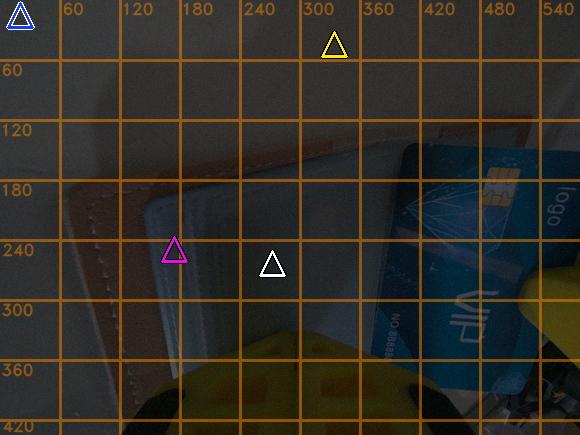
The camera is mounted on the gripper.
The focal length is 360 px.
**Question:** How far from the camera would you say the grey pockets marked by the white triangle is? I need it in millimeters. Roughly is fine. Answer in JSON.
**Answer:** {"answer_mm": 80}

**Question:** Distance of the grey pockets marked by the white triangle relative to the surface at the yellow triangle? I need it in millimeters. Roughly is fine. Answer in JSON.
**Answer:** {"answer_mm": 52}

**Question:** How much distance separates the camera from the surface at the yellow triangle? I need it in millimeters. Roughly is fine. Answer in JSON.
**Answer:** {"answer_mm": 81}

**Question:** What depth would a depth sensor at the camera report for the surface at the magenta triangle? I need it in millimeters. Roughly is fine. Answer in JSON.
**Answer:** {"answer_mm": 68}

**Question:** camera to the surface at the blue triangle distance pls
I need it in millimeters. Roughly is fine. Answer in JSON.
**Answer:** {"answer_mm": 49}

